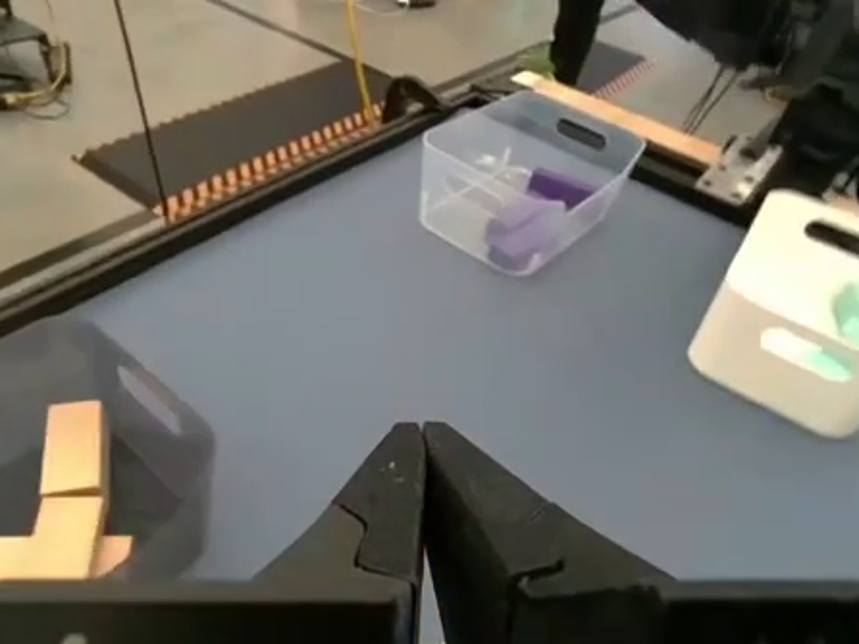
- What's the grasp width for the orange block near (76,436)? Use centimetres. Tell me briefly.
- The orange block near (76,436) is roughly 3.3 centimetres across.
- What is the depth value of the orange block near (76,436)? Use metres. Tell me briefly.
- Along the camera's viewing axis, the orange block near (76,436) is 0.342 metres out.
